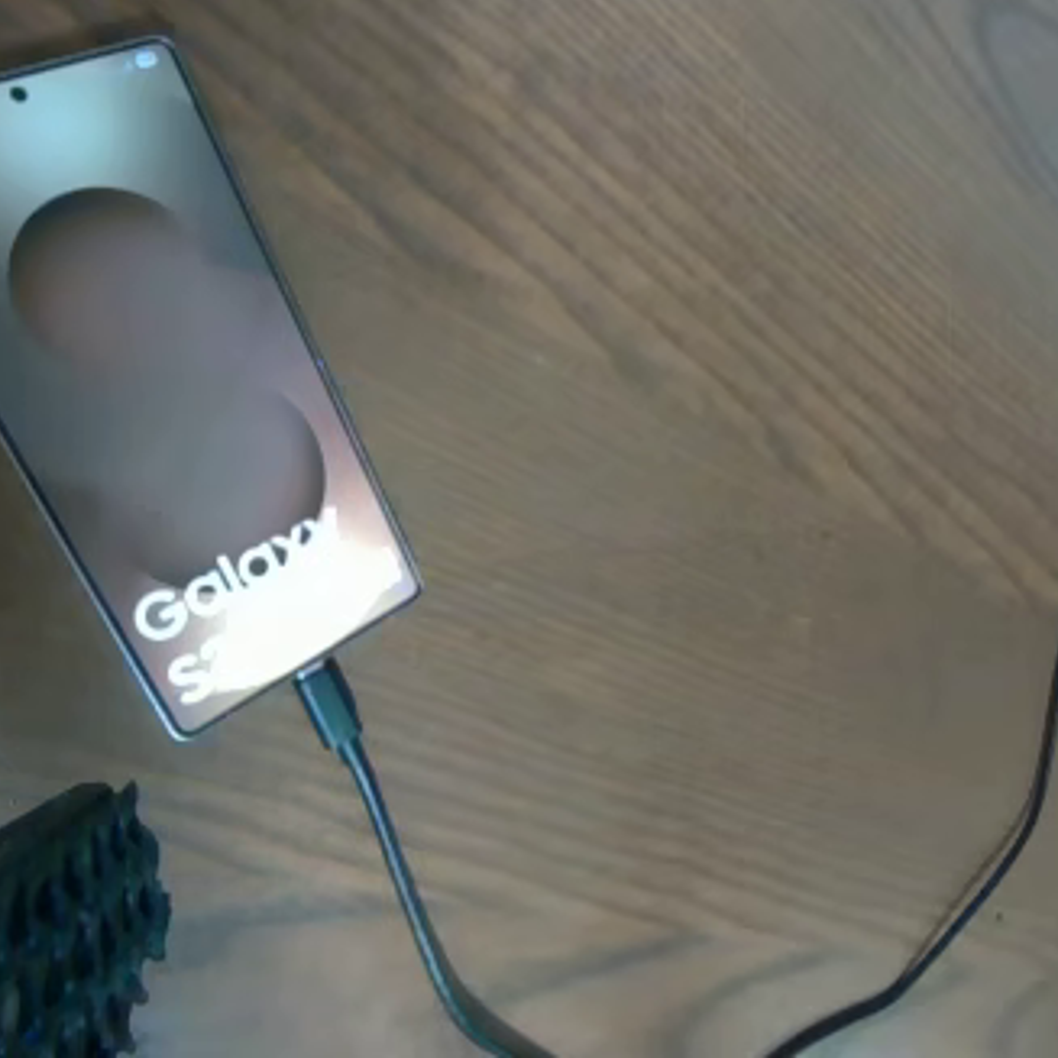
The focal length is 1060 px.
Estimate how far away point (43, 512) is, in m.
0.24
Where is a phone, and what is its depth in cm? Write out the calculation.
Position in the image: (46, 186)
Endpoints: (2, 435), (281, 278)
Span in pixels = √((281 − 2)² + (435 − 278)²) = 320 px
Actual span ≈ 7.6 cm
Depth = focal length × actual span ÷ span in pixels = 1060 × 7.6 ÷ 320 = 25.2 cm
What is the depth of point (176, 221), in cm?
26.0
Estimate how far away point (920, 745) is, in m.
0.48
